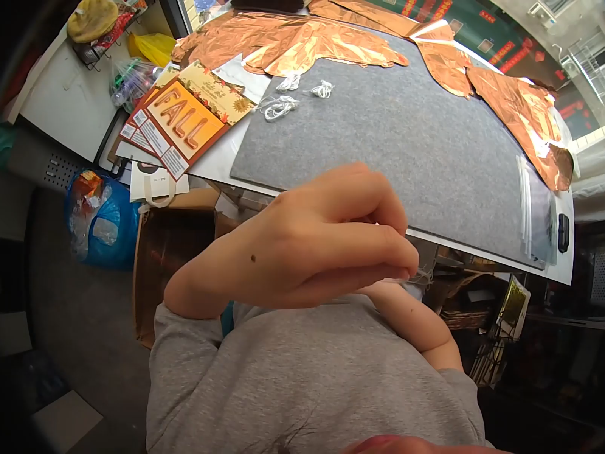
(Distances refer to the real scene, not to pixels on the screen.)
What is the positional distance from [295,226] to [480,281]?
2.594 feet

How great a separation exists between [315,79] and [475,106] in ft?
1.14

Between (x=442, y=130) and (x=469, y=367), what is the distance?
784 mm

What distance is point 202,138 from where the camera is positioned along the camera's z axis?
0.31 meters

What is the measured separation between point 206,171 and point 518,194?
0.58 meters

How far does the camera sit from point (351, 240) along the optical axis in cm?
10.5

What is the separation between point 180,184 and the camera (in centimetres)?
70.3

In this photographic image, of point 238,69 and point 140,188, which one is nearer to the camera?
point 238,69

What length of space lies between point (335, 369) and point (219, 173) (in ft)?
0.97

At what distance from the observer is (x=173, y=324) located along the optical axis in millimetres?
231

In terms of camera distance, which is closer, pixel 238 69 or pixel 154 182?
pixel 238 69

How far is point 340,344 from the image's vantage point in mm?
266

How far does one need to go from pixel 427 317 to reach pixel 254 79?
0.49m

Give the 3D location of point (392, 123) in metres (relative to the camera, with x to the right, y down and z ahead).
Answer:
(0.141, -0.168, 0.324)

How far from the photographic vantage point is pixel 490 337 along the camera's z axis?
1.815ft

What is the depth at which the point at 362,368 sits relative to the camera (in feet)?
0.77

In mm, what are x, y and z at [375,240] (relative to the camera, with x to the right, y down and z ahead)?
(34, 7, 106)

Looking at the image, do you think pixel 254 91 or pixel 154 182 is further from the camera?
pixel 154 182

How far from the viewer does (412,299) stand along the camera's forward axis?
323 millimetres

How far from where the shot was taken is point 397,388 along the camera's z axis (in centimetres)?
20.1

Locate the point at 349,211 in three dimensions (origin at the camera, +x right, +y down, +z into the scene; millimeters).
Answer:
(24, -8, 118)
